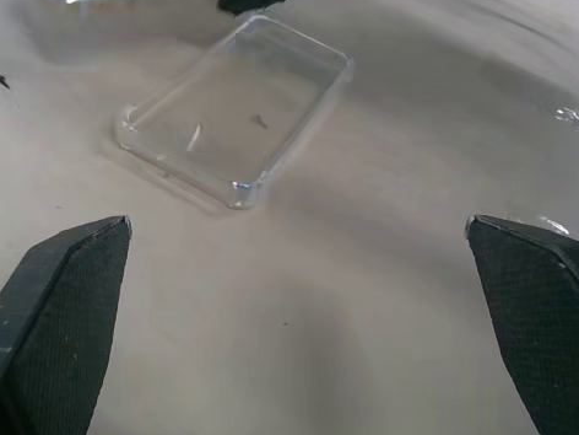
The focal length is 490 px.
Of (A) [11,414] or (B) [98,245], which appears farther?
(B) [98,245]

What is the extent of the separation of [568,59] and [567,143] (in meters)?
0.119

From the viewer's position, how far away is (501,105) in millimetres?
268

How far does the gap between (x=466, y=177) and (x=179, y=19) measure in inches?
5.92

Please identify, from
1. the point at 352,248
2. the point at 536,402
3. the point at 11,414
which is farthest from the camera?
the point at 352,248

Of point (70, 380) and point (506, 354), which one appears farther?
point (506, 354)

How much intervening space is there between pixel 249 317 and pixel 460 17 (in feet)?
0.961

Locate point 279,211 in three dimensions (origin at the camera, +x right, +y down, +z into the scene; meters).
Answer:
(-0.004, -0.002, 0.164)

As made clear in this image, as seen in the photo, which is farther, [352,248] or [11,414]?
[352,248]

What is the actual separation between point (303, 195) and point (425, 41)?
174mm

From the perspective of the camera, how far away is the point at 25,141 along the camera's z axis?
0.485 ft

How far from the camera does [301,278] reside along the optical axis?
0.146 meters

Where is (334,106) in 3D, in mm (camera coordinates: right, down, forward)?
(20, -50, 219)

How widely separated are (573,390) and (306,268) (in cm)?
8.7

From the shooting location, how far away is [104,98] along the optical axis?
17.3cm

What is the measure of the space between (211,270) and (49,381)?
0.078 m

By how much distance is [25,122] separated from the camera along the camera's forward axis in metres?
0.153

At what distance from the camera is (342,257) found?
0.157m

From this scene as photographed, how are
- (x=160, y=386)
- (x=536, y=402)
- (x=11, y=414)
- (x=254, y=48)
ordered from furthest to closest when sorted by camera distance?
(x=254, y=48) > (x=160, y=386) > (x=536, y=402) > (x=11, y=414)

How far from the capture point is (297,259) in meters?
0.151

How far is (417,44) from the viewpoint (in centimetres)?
28.8

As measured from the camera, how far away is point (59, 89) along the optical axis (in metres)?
0.168

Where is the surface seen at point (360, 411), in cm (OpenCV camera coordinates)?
(1.7, 4.8, 12.1)
